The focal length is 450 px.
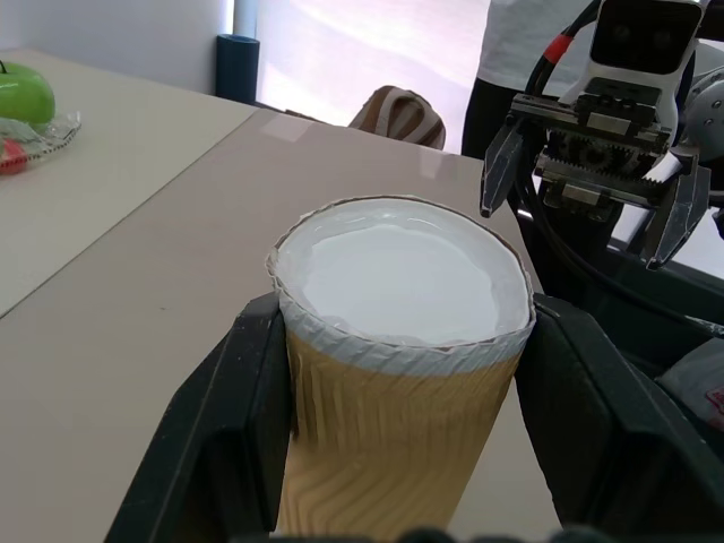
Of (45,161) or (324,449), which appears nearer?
(324,449)

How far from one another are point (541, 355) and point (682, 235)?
12.6cm

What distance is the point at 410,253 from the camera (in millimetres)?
96

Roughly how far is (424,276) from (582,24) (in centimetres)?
21.3

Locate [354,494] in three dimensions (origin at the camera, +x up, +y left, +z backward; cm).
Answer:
(-4.1, 0.1, -8.3)

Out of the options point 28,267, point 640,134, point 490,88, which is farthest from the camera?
point 490,88

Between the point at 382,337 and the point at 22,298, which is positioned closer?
the point at 382,337

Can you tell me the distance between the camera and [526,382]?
8.4cm

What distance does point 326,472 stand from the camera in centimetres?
8.3

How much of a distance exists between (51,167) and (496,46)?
0.808 meters

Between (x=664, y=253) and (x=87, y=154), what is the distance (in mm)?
512

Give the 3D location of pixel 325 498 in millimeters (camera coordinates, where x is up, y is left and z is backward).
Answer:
(-44, 7, -86)

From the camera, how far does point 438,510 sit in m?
0.090

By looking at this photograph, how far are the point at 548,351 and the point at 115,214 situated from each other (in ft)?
1.303

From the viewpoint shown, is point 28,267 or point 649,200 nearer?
point 649,200

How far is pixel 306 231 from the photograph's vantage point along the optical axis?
97mm

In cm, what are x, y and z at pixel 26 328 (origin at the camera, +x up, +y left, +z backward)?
(-3.3, 20.1, -26.6)

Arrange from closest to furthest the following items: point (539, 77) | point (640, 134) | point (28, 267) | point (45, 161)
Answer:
1. point (640, 134)
2. point (539, 77)
3. point (28, 267)
4. point (45, 161)

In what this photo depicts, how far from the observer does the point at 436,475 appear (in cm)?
8.4

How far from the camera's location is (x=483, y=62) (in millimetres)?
909

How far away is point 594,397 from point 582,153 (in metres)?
0.204

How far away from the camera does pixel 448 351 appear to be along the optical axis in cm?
6.7

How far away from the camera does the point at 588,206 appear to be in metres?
0.233
